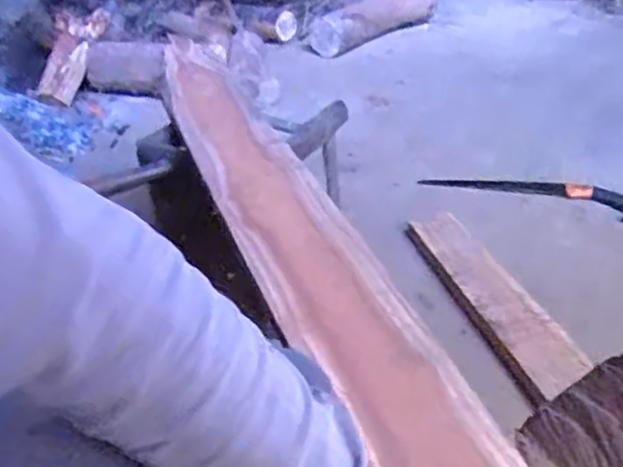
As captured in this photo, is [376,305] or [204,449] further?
[376,305]

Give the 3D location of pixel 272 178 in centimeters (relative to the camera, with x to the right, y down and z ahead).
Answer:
(-5.2, -7.4, 86.7)

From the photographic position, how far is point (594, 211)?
1419mm

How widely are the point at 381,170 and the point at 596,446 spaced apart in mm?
1107

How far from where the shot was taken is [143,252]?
13.63 inches

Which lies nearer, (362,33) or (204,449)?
(204,449)

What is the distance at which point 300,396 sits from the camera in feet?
1.257

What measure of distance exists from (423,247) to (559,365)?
377 mm

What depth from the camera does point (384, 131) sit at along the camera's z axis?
169.7 centimetres

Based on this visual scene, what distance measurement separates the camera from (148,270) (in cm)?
34.3

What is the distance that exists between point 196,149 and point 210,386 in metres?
0.652

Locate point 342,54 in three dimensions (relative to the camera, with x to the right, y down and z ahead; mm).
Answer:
(111, -636, 2278)

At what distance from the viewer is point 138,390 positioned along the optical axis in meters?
0.338

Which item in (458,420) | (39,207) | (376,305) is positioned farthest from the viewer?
(376,305)

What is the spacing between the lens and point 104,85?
229.4 centimetres

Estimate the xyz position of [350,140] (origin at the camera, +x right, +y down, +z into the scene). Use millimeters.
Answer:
(107, -254, 1747)

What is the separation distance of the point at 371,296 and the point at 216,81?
684mm

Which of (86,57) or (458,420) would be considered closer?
(458,420)

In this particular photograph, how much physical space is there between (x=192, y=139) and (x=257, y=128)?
4.04 inches

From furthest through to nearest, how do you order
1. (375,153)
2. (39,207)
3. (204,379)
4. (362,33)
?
1. (362,33)
2. (375,153)
3. (204,379)
4. (39,207)

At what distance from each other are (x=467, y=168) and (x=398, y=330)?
100.5 cm

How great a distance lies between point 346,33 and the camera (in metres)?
2.322

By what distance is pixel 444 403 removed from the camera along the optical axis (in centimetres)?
54.8
